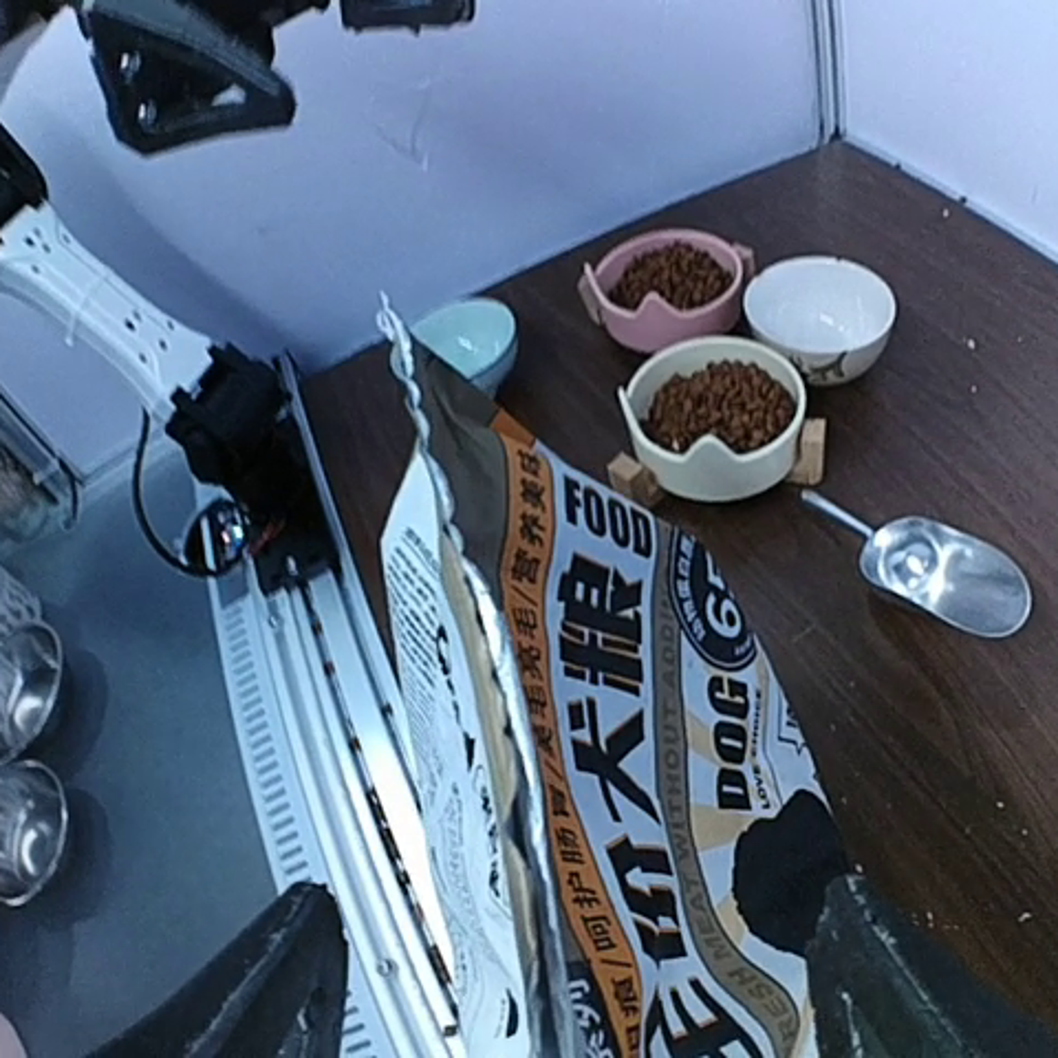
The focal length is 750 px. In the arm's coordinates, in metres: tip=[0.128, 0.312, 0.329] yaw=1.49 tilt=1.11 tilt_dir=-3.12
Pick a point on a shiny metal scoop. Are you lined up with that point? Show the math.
Shiny metal scoop: at (940, 569)
Going straight down, the gripper lands at: (665, 981)
Error right in the image: about 0.169 m
Error up in the image: about 0.223 m
Image right, in the arm's axes = (cos(yaw), sin(yaw)) = (cos(1.49), sin(1.49)) = (0.081, 0.997)
Image up, in the arm's axes = (-sin(yaw), cos(yaw)) = (-0.997, 0.081)
Move = error right * image right + error up * image up = 0.169 * (0.081, 0.997) + 0.223 * (-0.997, 0.081) = (-0.209, 0.187) m
Target = tip + move = (0.128, 0.312) + (-0.209, 0.187) = (-0.081, 0.499) m
Length of the move = sqrt((-0.209)^2 + 0.187^2) = 0.280 m
Lined up (within 0.02 m)? 0.280 >= 0.02, so no
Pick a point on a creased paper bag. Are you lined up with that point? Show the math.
Creased paper bag: at (598, 728)
Going straight down, the gripper lands at: (665, 981)
Error right in the image: about -0.015 m
Error up in the image: about 0.078 m
Image right, in the arm's axes = (cos(yaw), sin(yaw)) = (cos(1.49), sin(1.49)) = (0.081, 0.997)
Image up, in the arm's axes = (-sin(yaw), cos(yaw)) = (-0.997, 0.081)
Move = error right * image right + error up * image up = -0.015 * (0.081, 0.997) + 0.078 * (-0.997, 0.081) = (-0.079, -0.009) m
Target = tip + move = (0.128, 0.312) + (-0.079, -0.009) = (0.049, 0.303) m
Length of the move = sqrt((-0.079)^2 + (-0.009)^2) = 0.080 m
Lined up (within 0.02 m)? 0.080 >= 0.02, so no
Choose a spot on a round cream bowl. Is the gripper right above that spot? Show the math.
Round cream bowl: at (708, 468)
Going straight down, the gripper lands at: (665, 981)
Error right in the image: about 0.037 m
Error up in the image: about 0.313 m
Image right, in the arm's axes = (cos(yaw), sin(yaw)) = (cos(1.49), sin(1.49)) = (0.081, 0.997)
Image up, in the arm's axes = (-sin(yaw), cos(yaw)) = (-0.997, 0.081)
Move = error right * image right + error up * image up = 0.037 * (0.081, 0.997) + 0.313 * (-0.997, 0.081) = (-0.309, 0.062) m
Target = tip + move = (0.128, 0.312) + (-0.309, 0.062) = (-0.181, 0.374) m
Length of the move = sqrt((-0.309)^2 + 0.062^2) = 0.315 m
Lined up (within 0.02 m)? 0.315 >= 0.02, so no
